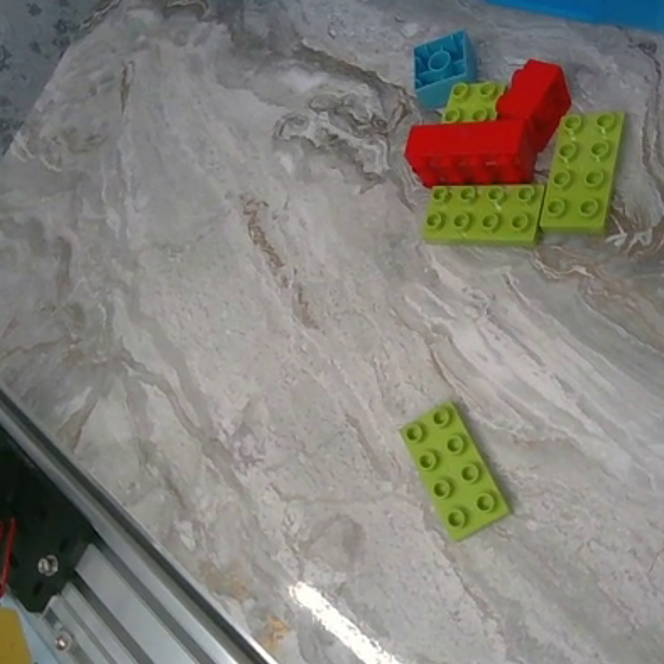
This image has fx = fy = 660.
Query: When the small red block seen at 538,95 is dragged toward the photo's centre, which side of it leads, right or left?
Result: Left
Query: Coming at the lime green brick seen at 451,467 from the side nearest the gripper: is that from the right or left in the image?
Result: Left
